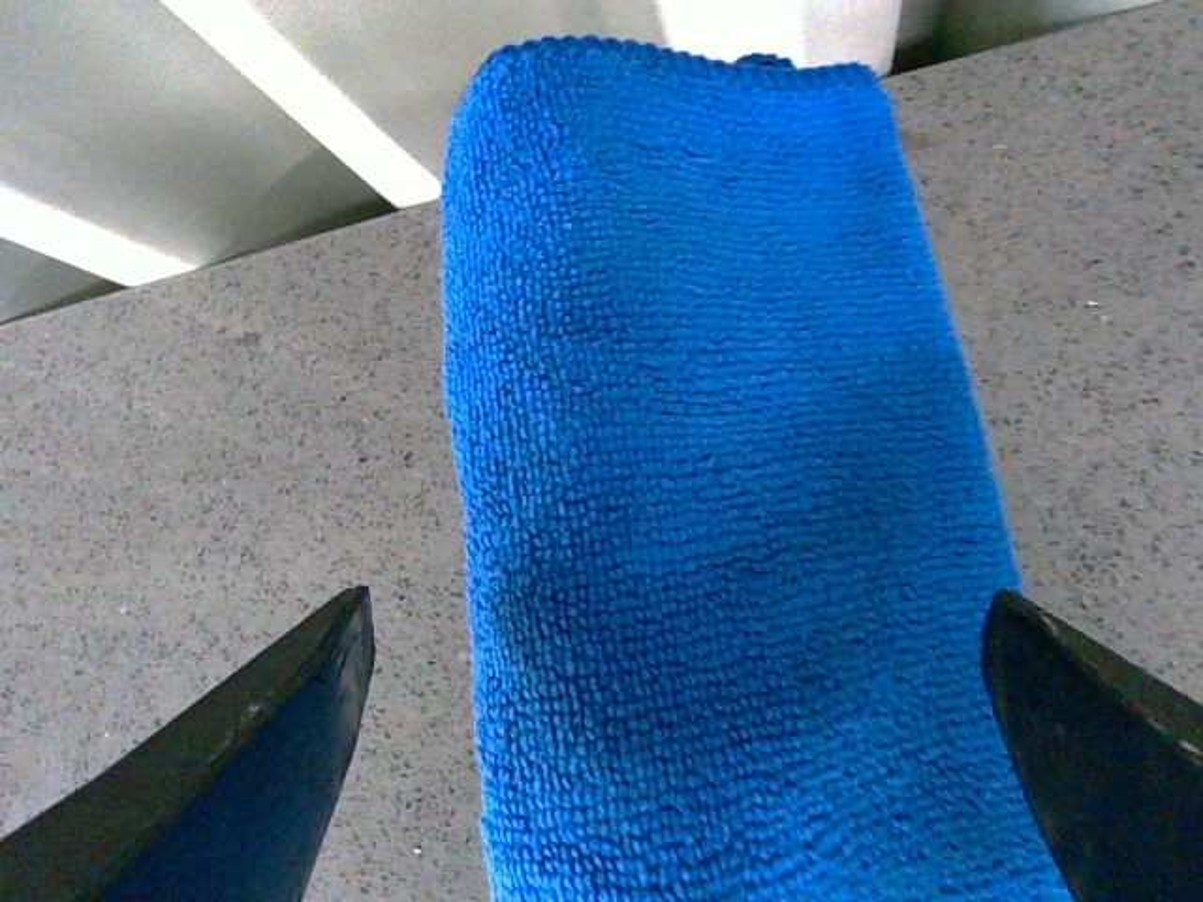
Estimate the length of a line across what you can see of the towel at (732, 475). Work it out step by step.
True span ≈ 9.6 cm
Edge pixels: (464, 498), (990, 454)
Span in the image = √((990 - 464)² + (498 - 454)²) = 528 px
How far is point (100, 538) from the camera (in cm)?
33.9
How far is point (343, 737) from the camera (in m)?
0.091
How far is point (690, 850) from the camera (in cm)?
10.0
